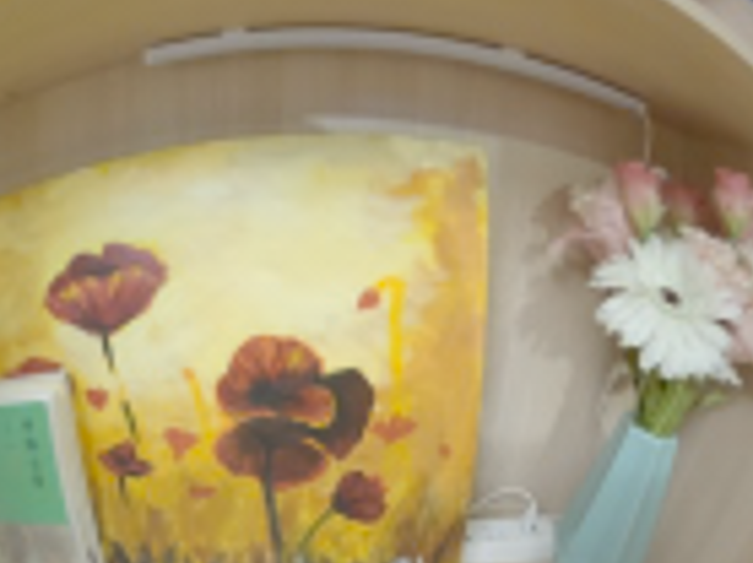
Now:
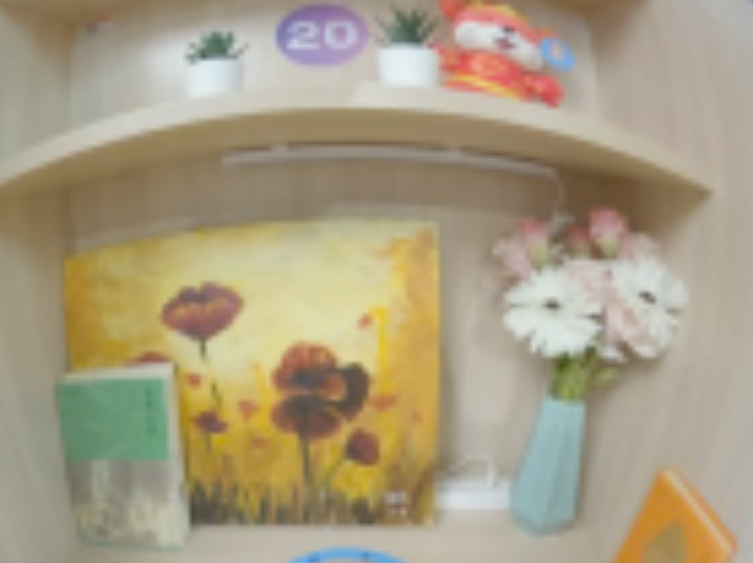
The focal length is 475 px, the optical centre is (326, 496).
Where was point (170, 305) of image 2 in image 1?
[58, 284]
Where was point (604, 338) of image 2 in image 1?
[730, 355]
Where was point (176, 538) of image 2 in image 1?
out of view
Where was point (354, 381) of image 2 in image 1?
[349, 397]
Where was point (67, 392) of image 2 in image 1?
out of view
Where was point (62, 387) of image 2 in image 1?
out of view
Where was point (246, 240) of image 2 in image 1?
[173, 172]
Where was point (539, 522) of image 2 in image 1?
out of view
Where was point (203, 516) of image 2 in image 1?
out of view
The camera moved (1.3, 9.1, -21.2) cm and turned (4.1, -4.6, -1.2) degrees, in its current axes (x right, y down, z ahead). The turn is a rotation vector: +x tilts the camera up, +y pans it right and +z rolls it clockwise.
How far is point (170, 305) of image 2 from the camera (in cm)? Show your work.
In image 1: (58, 284)
Lens distortion: too large to triangulate
Depth by eye: about 54.3 cm
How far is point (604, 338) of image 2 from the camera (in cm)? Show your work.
In image 1: (730, 355)
Lens distortion: too large to triangulate
Depth by eye: about 43.7 cm
